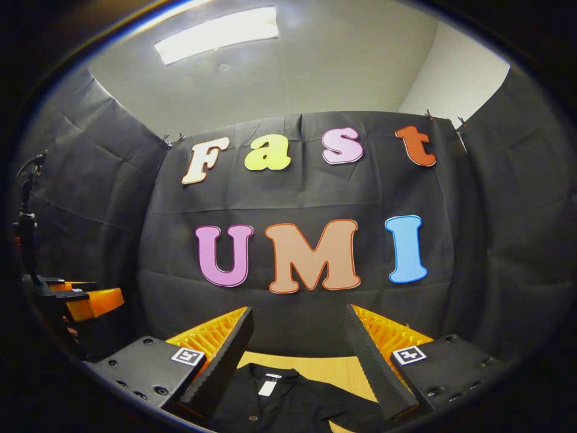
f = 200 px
The Euclidean distance from the point at <310, 95> to the table at <330, 367> measures 252.0 cm.
Given the point at <431, 112> and the point at <451, 310>, the farther one from the lens is the point at <431, 112>.
The range from the camera to the table at <330, 367> is 48.6 cm.
In this image, the depth of the point at <415, 235> is roughly 63.8 cm.
Looking through the camera, the point at <125, 230> is about 80.0 cm away.
The distance separating the point at <439, 183> and the point at <415, 235> is roughly 31.0 cm.
The point at <439, 183> has a depth from the camera of 67.4 cm.
